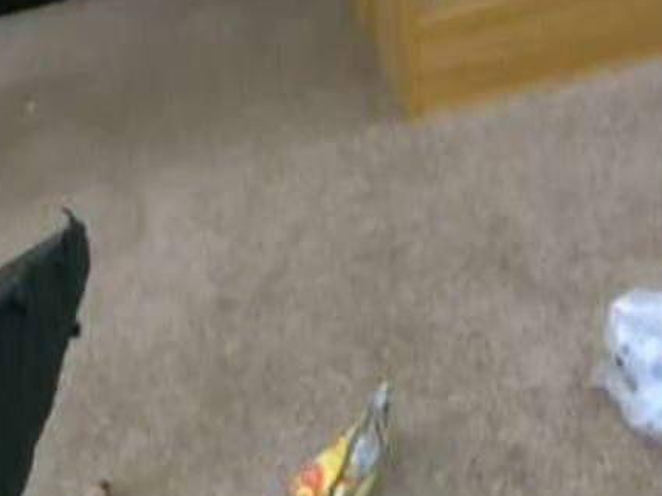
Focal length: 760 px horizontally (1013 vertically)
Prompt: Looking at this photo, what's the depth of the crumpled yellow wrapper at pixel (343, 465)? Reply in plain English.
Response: Relative to the camera, the crumpled yellow wrapper at pixel (343, 465) sits at a depth of 0.524 meters.

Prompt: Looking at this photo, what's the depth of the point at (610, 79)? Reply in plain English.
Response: Relative to the camera, the point at (610, 79) sits at a depth of 0.888 meters.

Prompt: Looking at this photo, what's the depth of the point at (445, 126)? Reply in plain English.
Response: Relative to the camera, the point at (445, 126) sits at a depth of 0.864 meters.

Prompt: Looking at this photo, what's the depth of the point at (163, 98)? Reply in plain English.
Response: Relative to the camera, the point at (163, 98) sits at a depth of 1.021 meters.

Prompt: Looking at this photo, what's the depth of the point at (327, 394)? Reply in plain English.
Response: Relative to the camera, the point at (327, 394) sits at a depth of 0.607 meters.

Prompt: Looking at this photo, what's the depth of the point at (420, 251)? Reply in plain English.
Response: Relative to the camera, the point at (420, 251) sits at a depth of 0.713 meters.

